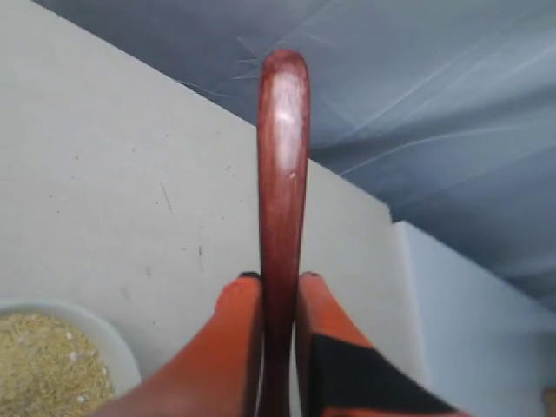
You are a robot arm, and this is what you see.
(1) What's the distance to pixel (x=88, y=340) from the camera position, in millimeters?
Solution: From the lens, pixel (x=88, y=340) is about 234 mm away.
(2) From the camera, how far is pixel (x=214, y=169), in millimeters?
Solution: Along the camera's viewing axis, pixel (x=214, y=169) is 437 mm out.
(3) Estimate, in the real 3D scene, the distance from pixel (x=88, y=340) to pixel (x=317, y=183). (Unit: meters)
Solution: The distance separating pixel (x=88, y=340) and pixel (x=317, y=183) is roughly 0.411 m.
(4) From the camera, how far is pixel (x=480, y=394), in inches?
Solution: In this image, the depth of pixel (x=480, y=394) is roughly 31.1 in.
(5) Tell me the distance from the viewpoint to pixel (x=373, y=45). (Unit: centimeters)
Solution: The distance from the camera to pixel (x=373, y=45) is 55.1 cm.
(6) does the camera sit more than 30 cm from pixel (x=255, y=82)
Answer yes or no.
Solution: Yes.
